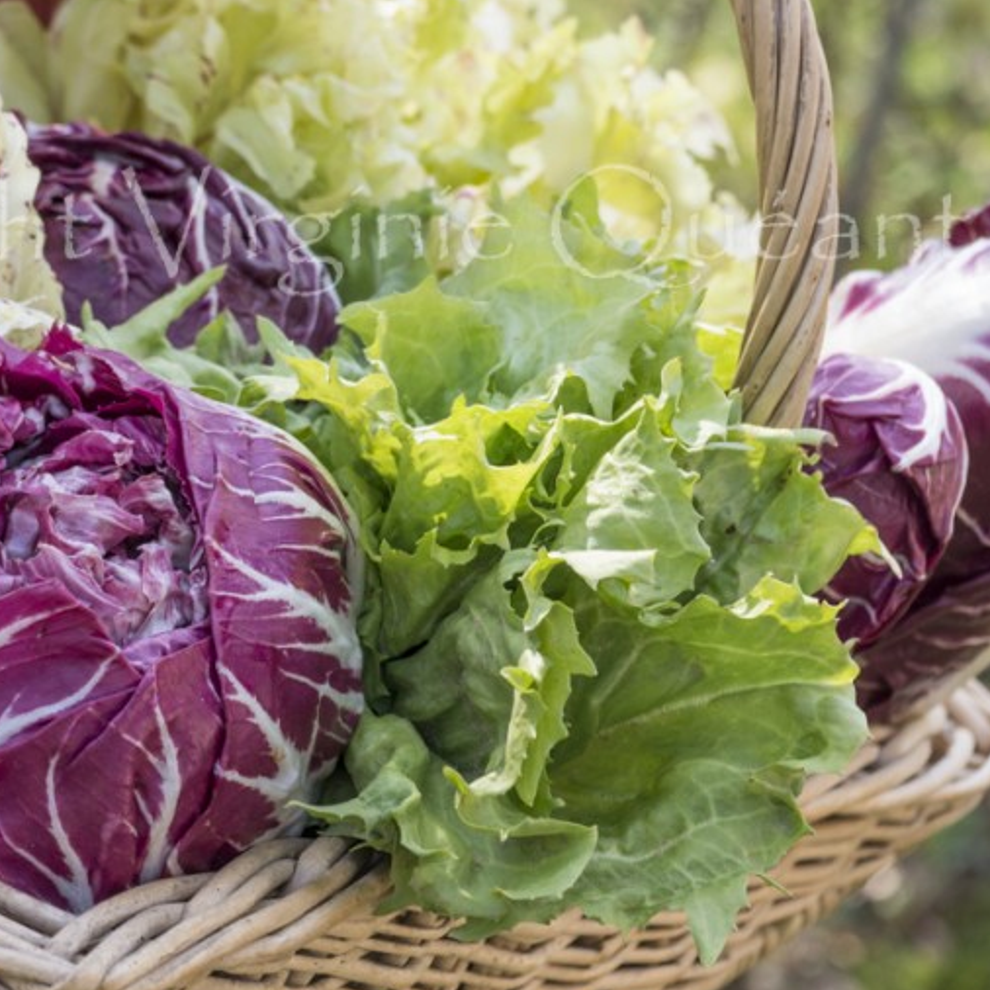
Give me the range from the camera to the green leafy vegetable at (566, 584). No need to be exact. 669 mm
